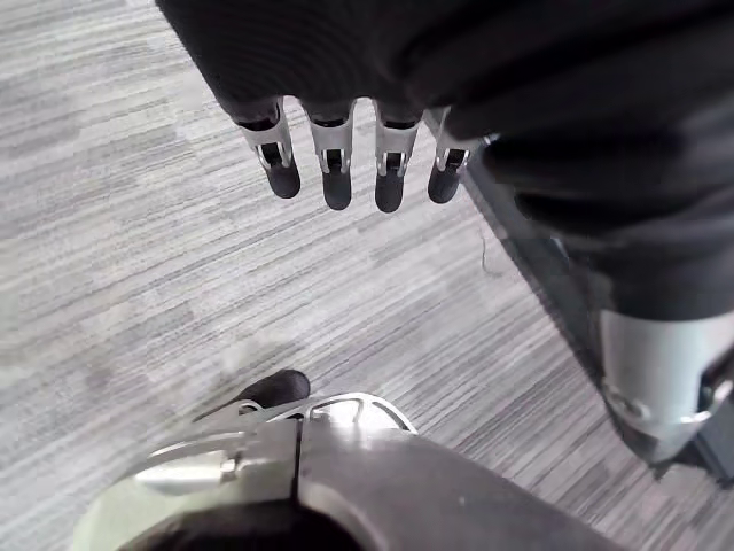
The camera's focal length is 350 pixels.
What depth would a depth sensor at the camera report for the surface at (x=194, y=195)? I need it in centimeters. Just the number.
61.5
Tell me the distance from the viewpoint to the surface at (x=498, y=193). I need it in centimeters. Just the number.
69.1
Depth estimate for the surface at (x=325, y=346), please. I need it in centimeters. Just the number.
60.3
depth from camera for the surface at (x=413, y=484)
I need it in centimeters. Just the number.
8.6
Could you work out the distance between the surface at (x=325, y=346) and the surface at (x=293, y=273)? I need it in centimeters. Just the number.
14.1
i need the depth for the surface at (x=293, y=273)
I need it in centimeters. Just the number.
62.3
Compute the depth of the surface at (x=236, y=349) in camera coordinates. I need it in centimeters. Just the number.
57.2
